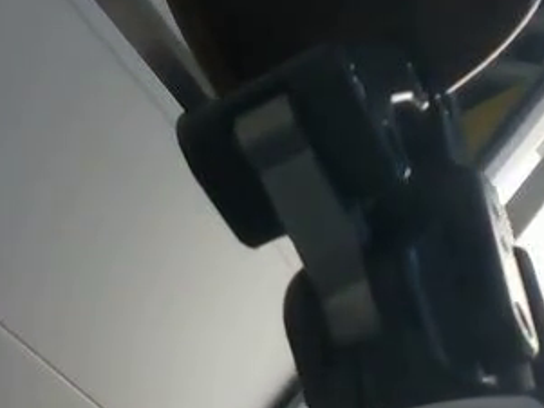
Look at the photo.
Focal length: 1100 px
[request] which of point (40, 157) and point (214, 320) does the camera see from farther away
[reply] point (214, 320)
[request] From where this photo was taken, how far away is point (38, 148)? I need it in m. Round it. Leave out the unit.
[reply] 1.5
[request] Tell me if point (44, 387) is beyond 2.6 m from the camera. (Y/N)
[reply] N
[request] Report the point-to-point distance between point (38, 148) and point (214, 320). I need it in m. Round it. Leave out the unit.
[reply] 0.5
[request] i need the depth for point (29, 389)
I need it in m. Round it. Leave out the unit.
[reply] 1.6
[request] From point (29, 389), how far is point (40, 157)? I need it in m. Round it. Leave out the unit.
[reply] 0.4
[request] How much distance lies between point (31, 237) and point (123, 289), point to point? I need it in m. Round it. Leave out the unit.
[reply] 0.2
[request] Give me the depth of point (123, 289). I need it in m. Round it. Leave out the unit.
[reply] 1.7
